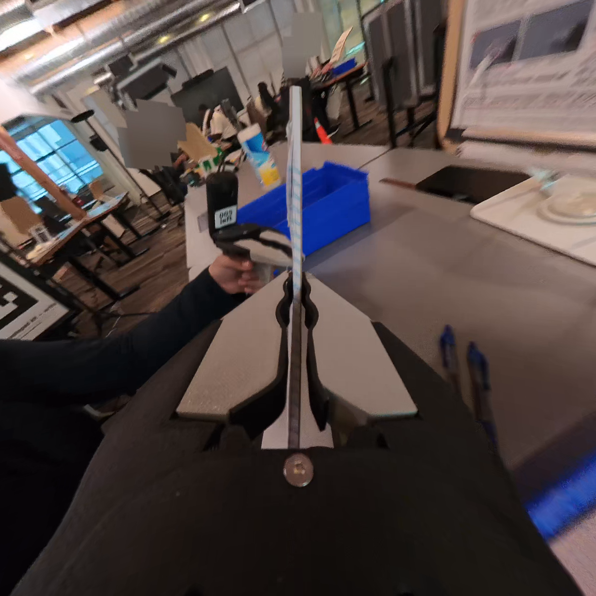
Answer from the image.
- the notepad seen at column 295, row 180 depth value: 0.12 metres
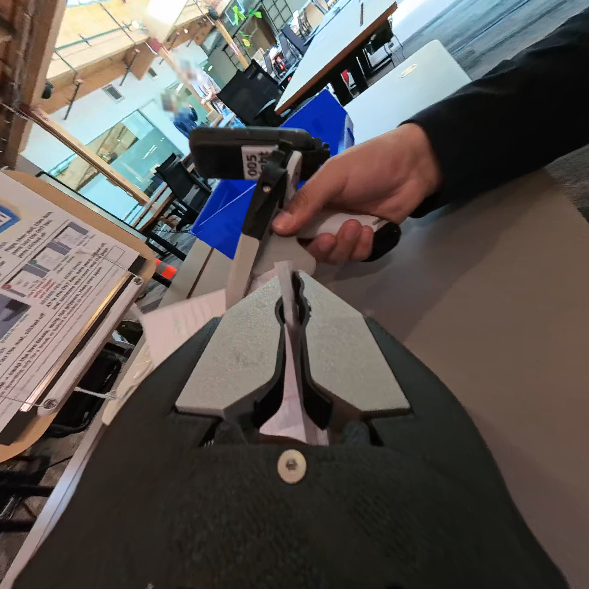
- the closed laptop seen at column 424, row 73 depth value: 0.45 metres
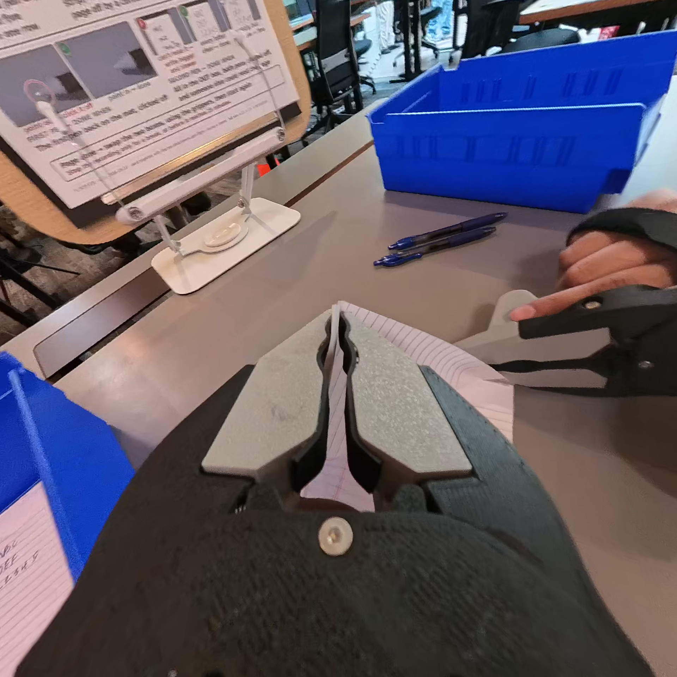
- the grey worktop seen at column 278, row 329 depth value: 0.31 metres
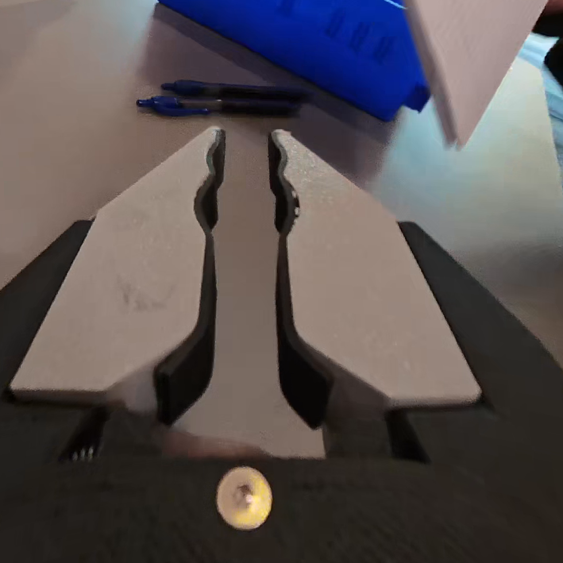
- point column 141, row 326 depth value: 0.08 metres
